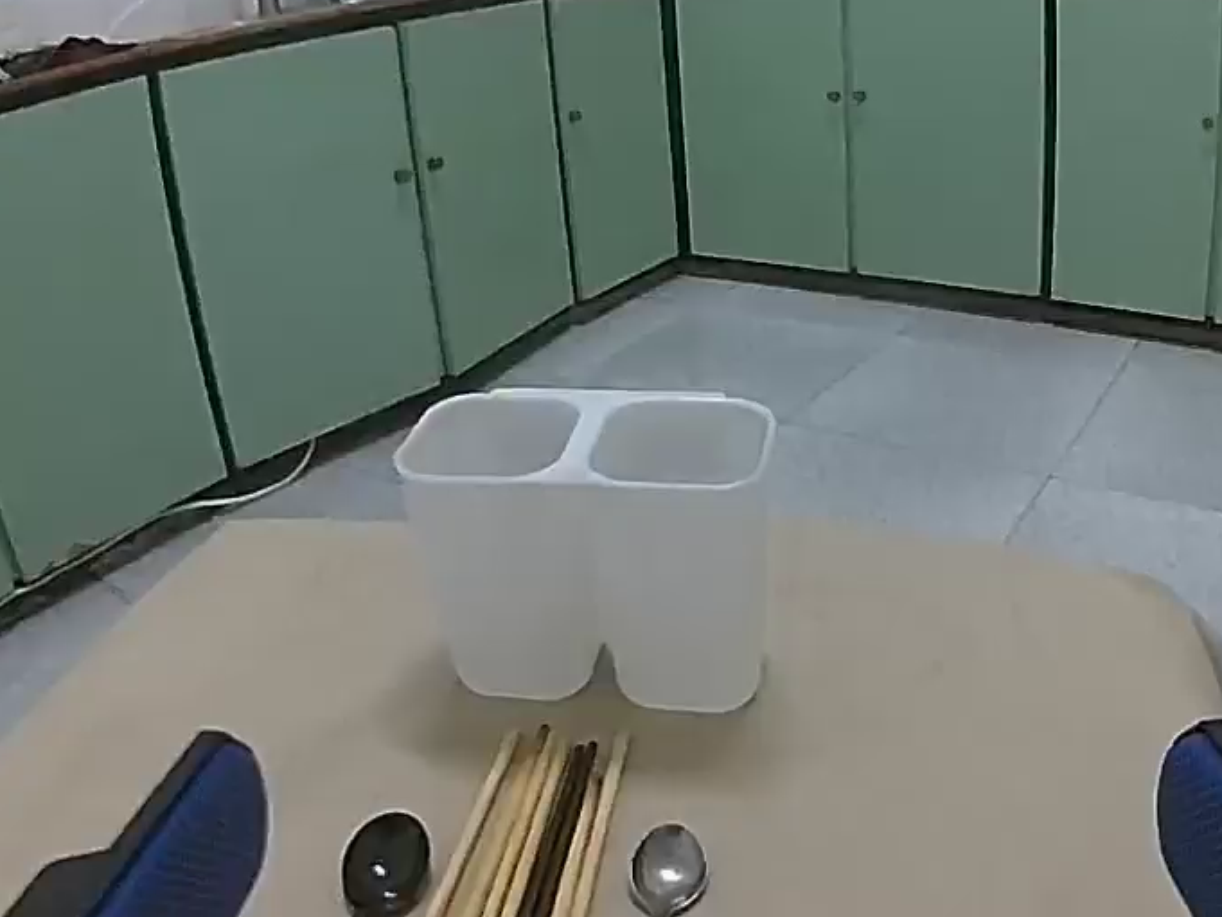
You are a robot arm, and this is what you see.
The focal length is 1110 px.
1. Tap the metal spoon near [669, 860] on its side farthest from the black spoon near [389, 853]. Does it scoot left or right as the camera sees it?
left
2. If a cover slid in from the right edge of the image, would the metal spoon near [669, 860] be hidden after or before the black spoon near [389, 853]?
before
